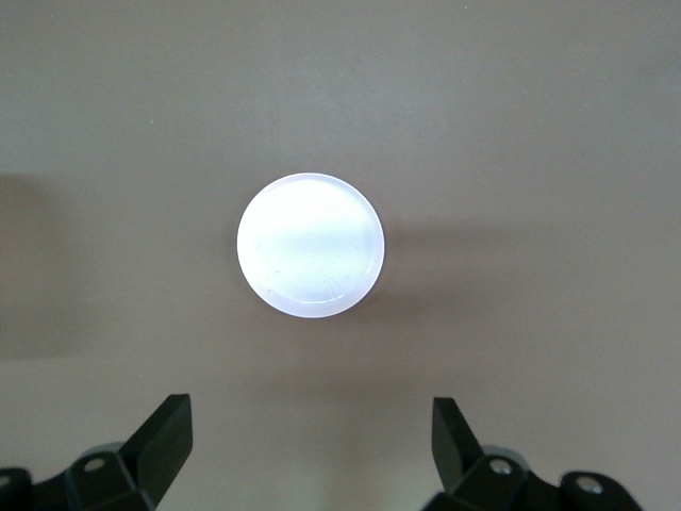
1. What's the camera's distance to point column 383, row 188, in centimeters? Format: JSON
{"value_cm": 51.3}
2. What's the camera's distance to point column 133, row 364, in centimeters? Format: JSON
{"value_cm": 58.0}
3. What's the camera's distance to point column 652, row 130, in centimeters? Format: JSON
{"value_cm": 48.5}
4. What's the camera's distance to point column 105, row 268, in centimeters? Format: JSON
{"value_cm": 55.1}
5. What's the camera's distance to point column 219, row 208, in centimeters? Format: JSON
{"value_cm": 52.7}
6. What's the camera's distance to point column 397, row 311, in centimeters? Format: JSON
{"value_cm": 54.7}
